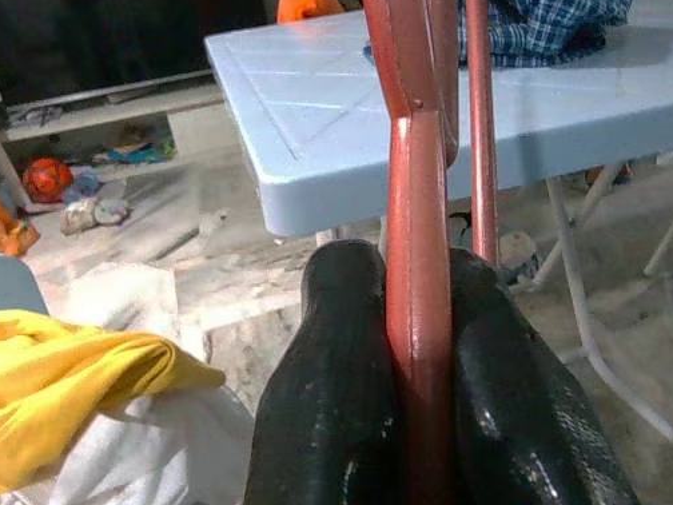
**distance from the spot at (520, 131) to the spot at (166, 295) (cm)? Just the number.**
133.4

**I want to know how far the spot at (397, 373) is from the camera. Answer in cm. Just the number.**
6.7

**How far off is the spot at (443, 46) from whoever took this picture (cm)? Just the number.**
8.9

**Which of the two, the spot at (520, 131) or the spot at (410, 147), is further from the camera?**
spot at (520, 131)

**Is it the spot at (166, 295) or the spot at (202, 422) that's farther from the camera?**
spot at (166, 295)

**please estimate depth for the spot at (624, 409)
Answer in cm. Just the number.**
102.3

